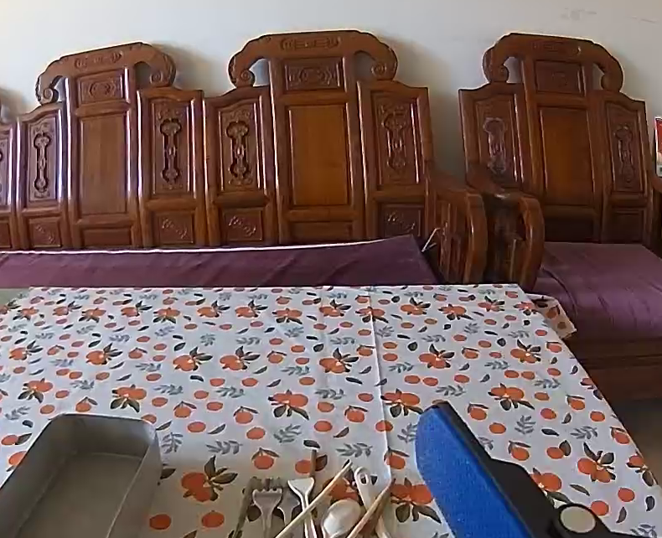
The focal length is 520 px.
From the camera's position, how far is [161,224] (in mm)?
1571

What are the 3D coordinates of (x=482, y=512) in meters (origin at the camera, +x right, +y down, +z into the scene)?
(0.031, 0.046, 0.089)

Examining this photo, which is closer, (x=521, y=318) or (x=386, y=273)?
(x=521, y=318)

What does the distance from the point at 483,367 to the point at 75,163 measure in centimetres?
146.0

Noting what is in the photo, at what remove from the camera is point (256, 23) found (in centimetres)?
150.5

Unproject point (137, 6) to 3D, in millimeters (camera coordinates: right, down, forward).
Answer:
(-604, -888, 1476)

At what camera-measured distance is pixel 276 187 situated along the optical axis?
5.101 ft

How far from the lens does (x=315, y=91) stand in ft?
4.997

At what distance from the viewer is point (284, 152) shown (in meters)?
1.543

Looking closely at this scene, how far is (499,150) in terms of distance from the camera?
153.1cm

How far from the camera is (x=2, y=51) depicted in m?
1.505

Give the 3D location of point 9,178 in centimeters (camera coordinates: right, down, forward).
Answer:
(-113.5, -33.5, 157.1)

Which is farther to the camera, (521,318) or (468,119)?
(468,119)

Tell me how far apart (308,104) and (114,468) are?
1281 mm

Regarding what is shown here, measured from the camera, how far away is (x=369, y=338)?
2.526ft

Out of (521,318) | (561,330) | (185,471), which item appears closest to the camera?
(185,471)

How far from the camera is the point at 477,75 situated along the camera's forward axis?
1.543m

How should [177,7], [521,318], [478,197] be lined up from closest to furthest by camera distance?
[521,318] → [478,197] → [177,7]

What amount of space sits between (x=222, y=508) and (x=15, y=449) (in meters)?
0.260

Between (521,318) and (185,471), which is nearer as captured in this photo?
(185,471)

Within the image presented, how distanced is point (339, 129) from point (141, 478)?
1.290 metres

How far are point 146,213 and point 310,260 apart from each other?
578mm

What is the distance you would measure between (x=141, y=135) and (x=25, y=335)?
969 mm
